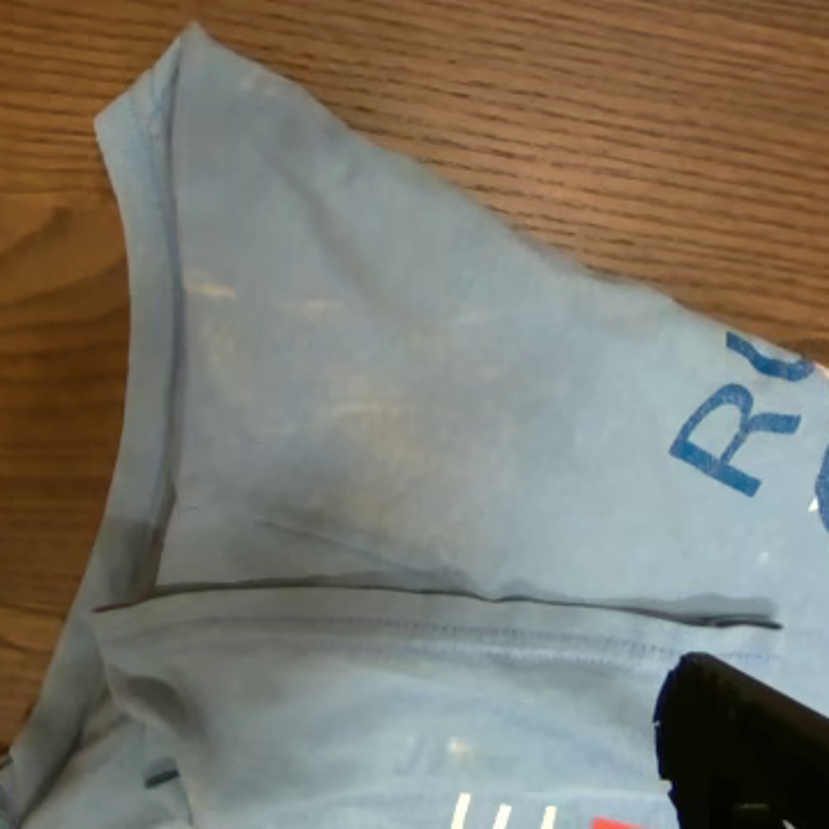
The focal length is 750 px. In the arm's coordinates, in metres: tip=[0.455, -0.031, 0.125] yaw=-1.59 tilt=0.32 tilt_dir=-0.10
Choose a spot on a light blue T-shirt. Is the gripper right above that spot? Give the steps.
Light blue T-shirt: at (489, 487)
Spot straight below the gripper: (298, 473)
Gap right in the picture ≈ 0.054 m
Gap up in the picture ≈ -0.002 m
Picture right, in the arm's axes = (cos(yaw), sin(yaw)) = (cos(-1.59), sin(-1.59)) = (-0.019, -1.000)
Picture up, in the arm's axes = (-sin(yaw), cos(yaw)) = (1.000, -0.019)
Move = gap right × picture right + gap up × picture up = 0.054 × (-0.019, -1.000) + (-0.002) × (1.000, -0.019) = (-0.003, -0.054) m
Goal = tip + move = (0.455, -0.031) + (-0.003, -0.054) = (0.452, -0.085) m
Length of the move = √((-0.003)² + (-0.054)²) = 0.054 m
Lined up (within 0.02 m)? 0.054 ≥ 0.02, so no
